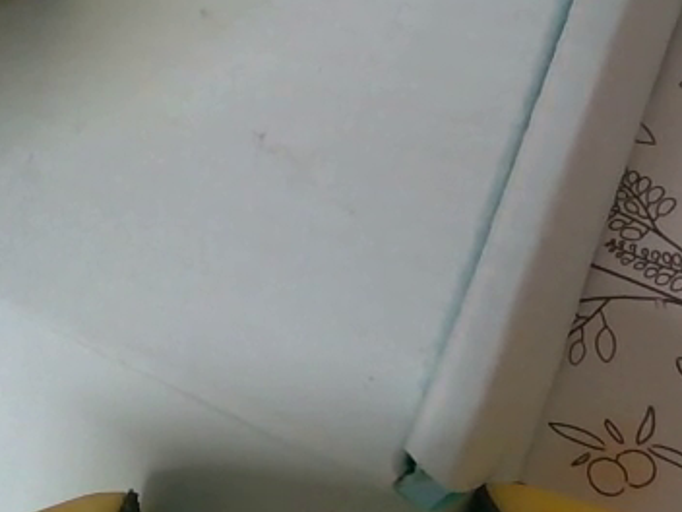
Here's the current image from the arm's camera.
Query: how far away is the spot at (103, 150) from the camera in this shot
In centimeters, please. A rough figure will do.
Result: 10cm
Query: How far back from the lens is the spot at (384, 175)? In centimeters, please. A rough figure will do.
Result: 9cm
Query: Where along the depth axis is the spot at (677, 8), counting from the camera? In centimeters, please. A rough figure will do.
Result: 11cm
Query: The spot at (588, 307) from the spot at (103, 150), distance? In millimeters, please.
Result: 73mm
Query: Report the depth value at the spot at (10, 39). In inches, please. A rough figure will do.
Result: 4in
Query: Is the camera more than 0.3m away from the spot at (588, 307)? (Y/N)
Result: N
